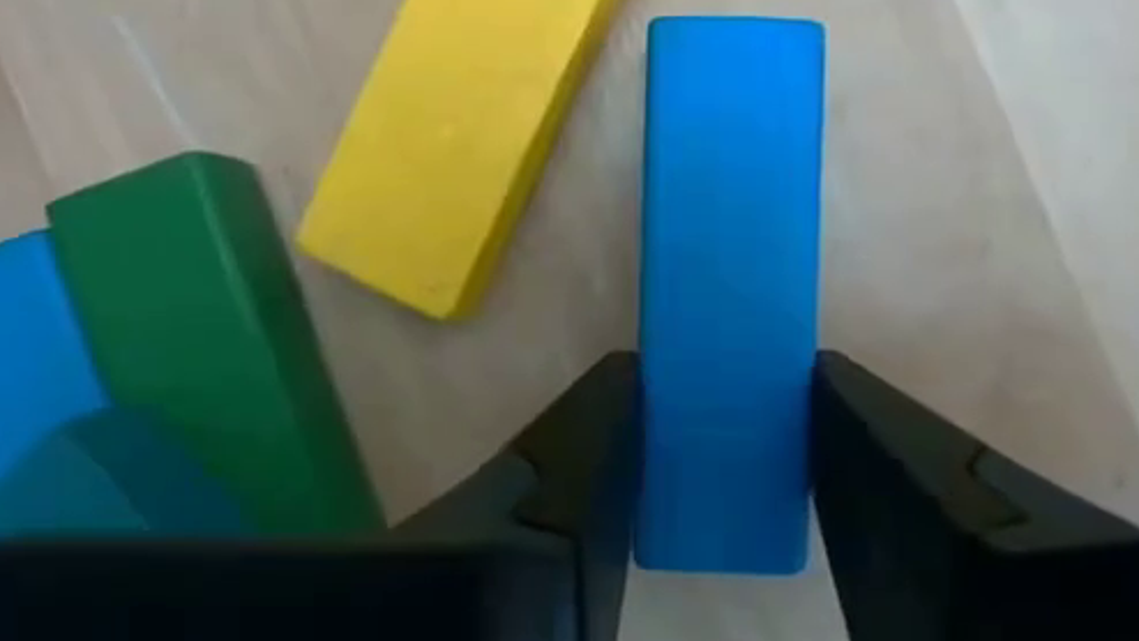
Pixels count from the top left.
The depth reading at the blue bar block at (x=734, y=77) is 10.0 centimeters.
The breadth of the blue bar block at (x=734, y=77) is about 2.3 centimeters.
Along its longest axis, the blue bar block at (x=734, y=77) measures 7.3 centimeters.
